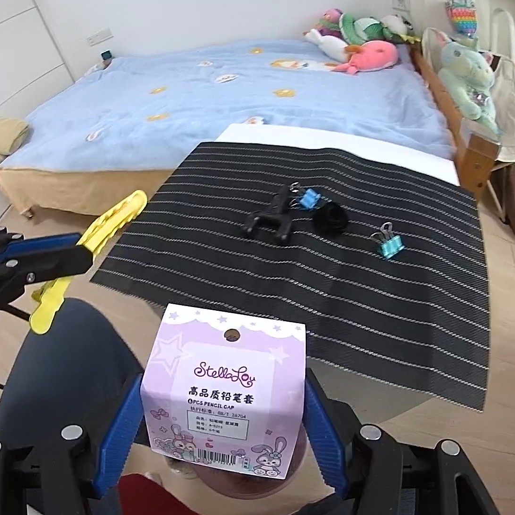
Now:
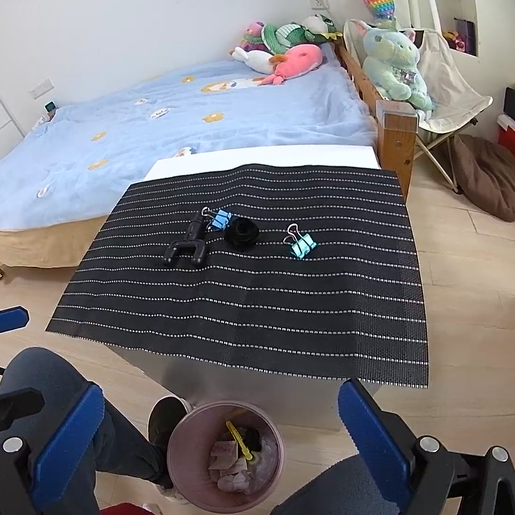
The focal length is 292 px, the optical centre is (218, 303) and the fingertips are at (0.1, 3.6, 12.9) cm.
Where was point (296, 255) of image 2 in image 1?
[382, 255]
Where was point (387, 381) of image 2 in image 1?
[452, 399]
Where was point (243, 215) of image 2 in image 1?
[332, 200]
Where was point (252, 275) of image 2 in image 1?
[338, 264]
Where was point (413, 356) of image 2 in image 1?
[476, 380]
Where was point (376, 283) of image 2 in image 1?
[453, 300]
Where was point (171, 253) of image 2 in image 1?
[252, 222]
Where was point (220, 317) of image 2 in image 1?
[303, 302]
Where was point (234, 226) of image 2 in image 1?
[325, 209]
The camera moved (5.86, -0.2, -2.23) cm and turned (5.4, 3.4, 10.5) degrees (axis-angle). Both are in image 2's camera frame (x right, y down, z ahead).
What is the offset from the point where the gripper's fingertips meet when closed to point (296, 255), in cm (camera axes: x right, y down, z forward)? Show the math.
Match in image 1: (382, 255)
Lens distortion: too large to triangulate
Depth ≈ 28.6 cm
Right of the camera ≈ 7.8 cm
Down from the camera ≈ -4.9 cm
Offset = (right, down, depth) - fingertips = (7.8, -4.9, 28.6) - (0.1, 3.6, 12.9) = (7.7, -8.5, 15.7) cm
Between the fingers? no
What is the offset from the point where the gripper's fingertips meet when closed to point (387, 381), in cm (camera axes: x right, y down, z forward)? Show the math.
Match in image 1: (452, 399)
Lens distortion: too large to triangulate
Depth ≈ 19.7 cm
Right of the camera ≈ 13.4 cm
Down from the camera ≈ 6.1 cm
Offset = (right, down, depth) - fingertips = (13.4, 6.1, 19.7) - (0.1, 3.6, 12.9) = (13.3, 2.5, 6.8) cm
Between the fingers? no
